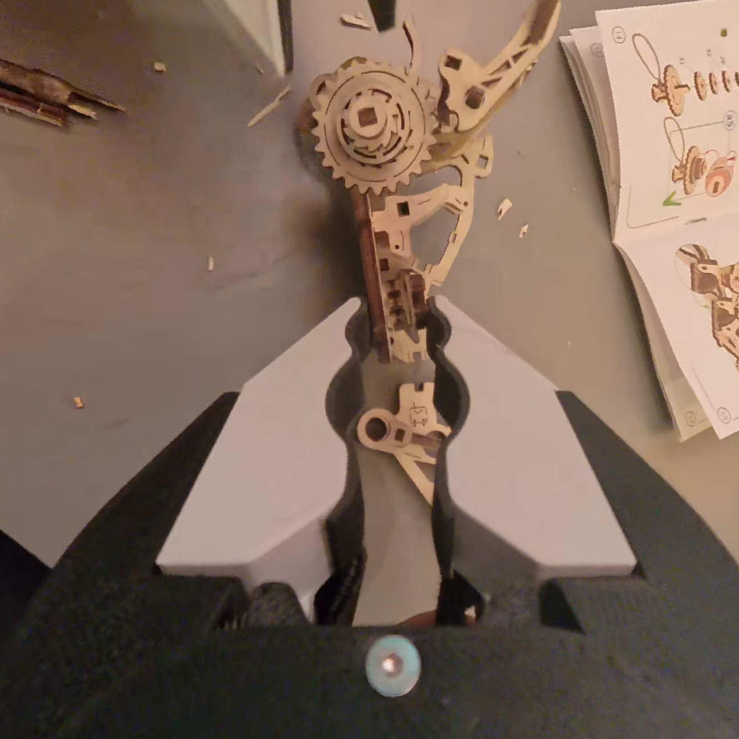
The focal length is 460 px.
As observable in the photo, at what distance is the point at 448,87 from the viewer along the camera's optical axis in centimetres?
11.1

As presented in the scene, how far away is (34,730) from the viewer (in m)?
0.052

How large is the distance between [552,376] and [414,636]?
0.146 m

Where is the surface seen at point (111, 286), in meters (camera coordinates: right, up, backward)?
(-0.078, 0.027, -0.147)

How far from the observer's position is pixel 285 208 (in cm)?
15.8

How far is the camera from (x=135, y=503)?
7.5 cm

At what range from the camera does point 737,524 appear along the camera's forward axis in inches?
7.81

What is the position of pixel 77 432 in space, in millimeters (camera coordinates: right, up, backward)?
(-85, -17, -145)

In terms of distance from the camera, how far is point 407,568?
16.7 centimetres

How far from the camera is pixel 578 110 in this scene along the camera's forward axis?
0.598 feet

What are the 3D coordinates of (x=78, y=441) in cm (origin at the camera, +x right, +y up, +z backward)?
(-8.5, -2.0, -14.5)

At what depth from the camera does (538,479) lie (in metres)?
0.075

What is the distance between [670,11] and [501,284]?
0.419 feet

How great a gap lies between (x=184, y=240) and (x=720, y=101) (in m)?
0.218

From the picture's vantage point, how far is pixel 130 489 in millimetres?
77

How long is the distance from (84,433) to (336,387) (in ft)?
0.305
